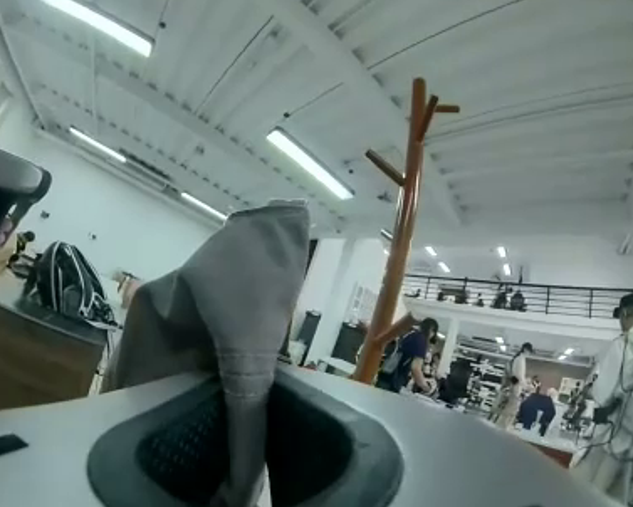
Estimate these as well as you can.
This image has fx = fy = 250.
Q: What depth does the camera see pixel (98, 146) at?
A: It's about 326 cm away.
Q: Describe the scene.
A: A grey cloth is draped in and over a dark, rounded piece in the foreground, with a brown branched stand behind it. Beyond is a large white room with strip lights, a railed upper level and several people at work. A black backpack sits on the left.
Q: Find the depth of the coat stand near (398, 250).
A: It's about 44 cm away.
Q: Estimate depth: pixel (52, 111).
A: Around 262 cm.
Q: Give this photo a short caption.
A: Grey cloth in a busy, bright workspace
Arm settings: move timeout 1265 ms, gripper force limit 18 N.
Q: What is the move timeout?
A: The move timeout is 1265 ms.
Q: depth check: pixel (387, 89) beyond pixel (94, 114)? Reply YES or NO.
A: NO.
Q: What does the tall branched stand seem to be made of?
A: It seems to be made of reddish-brown wood.
